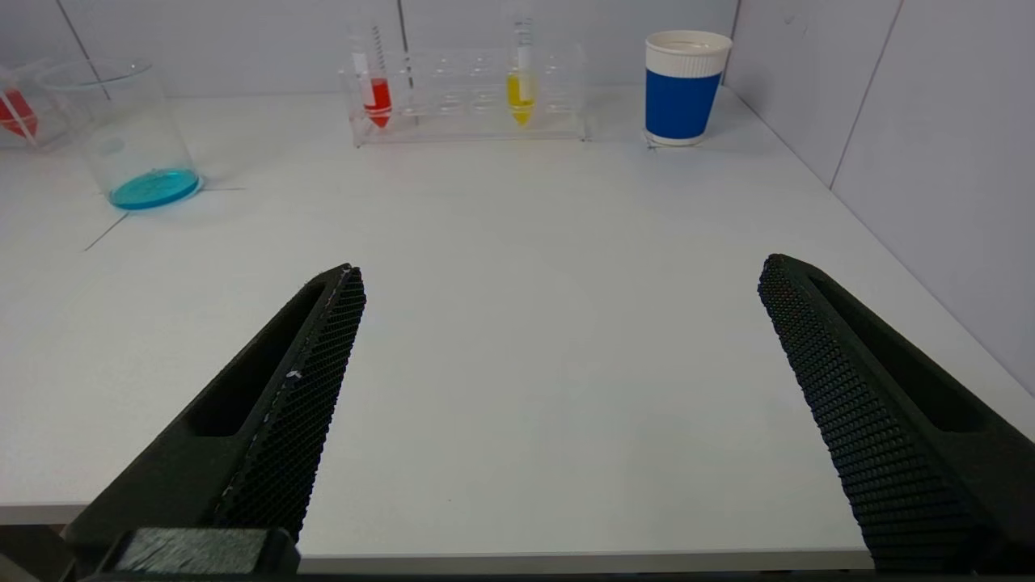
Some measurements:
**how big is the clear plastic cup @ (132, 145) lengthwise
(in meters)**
0.132

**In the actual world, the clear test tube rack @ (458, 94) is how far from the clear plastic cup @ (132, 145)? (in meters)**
0.307

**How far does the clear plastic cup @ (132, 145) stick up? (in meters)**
0.104

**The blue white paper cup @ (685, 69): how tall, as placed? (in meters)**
0.090

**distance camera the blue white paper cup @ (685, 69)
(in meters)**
0.462

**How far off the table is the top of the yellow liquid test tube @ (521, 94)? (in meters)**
0.059

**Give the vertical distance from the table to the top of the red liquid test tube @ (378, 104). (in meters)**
0.056

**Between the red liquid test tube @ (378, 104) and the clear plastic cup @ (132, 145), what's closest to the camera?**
clear plastic cup

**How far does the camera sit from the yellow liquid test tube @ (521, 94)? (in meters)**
0.513

